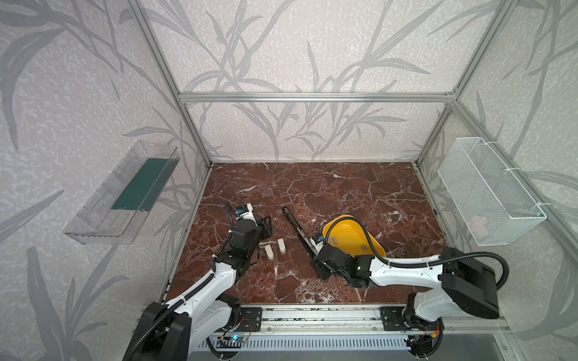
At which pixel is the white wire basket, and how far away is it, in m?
(491, 213), 0.782 m
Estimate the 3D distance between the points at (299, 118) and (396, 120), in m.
0.475
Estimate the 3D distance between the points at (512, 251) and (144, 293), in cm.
126.7
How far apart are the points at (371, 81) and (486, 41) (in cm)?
39.8
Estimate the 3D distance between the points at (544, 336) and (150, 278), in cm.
127.8
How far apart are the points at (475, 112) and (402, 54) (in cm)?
37.5
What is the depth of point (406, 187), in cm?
113.3
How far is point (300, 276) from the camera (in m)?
0.852
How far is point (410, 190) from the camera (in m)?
1.119
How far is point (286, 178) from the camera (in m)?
1.168
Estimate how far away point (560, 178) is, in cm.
59.5
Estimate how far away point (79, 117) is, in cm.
55.8
